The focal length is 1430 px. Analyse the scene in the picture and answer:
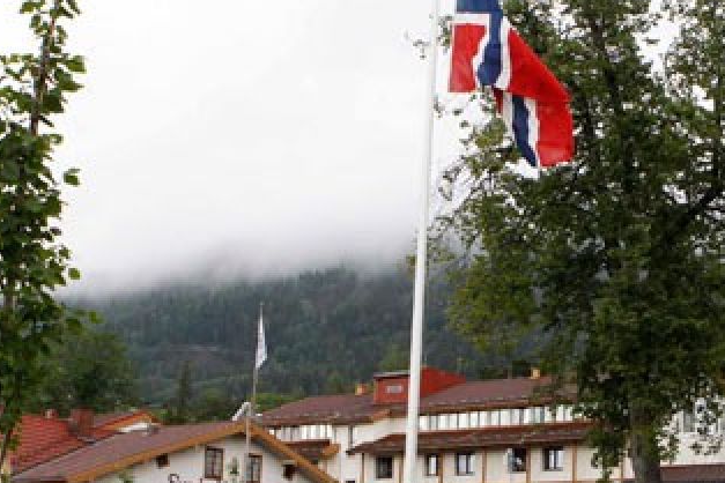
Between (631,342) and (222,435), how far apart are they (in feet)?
115

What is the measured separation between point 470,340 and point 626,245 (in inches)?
199

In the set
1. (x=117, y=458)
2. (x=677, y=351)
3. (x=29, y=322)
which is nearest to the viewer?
(x=29, y=322)

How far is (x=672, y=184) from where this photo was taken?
113 feet

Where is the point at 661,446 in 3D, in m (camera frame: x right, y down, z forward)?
(7.29, 5.00, 34.26)

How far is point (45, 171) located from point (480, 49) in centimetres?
1066

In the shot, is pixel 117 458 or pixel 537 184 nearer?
pixel 537 184

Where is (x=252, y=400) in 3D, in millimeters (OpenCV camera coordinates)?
(-4393, 6392, 57856)

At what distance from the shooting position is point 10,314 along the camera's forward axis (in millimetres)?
9573

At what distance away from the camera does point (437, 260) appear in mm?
36742

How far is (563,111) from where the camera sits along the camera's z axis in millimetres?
20207

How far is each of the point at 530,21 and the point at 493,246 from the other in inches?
216

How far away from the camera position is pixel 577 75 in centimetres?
3301

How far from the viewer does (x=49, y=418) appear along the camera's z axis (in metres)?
71.6

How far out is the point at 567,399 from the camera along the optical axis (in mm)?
37174

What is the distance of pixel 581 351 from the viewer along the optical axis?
3451 cm

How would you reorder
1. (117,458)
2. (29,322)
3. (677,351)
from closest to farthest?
(29,322)
(677,351)
(117,458)

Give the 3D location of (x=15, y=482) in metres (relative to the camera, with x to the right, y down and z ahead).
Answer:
(-14.49, 10.13, 61.16)

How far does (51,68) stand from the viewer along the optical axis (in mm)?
10192

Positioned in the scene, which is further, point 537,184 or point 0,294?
point 537,184

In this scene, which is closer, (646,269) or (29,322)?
(29,322)

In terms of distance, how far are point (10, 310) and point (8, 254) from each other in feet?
1.22

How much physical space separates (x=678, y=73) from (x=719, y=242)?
434cm
